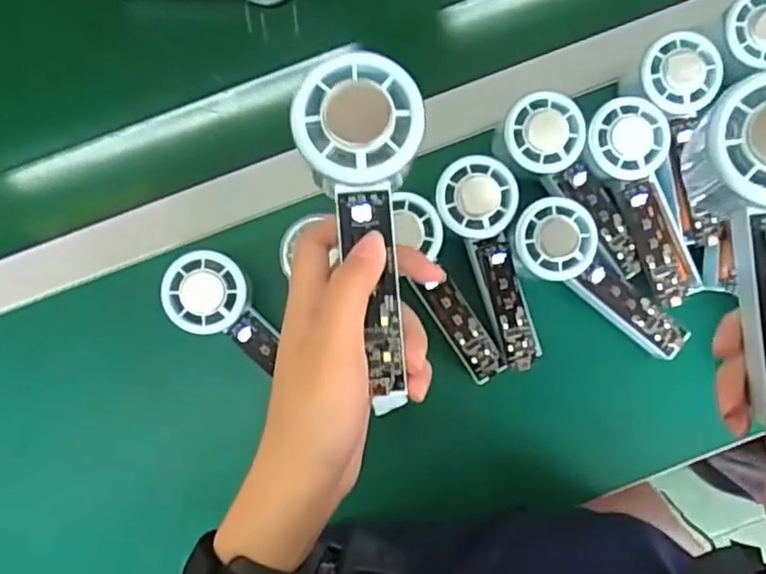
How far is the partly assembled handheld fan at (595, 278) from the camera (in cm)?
48.7
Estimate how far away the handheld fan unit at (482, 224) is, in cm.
48.8
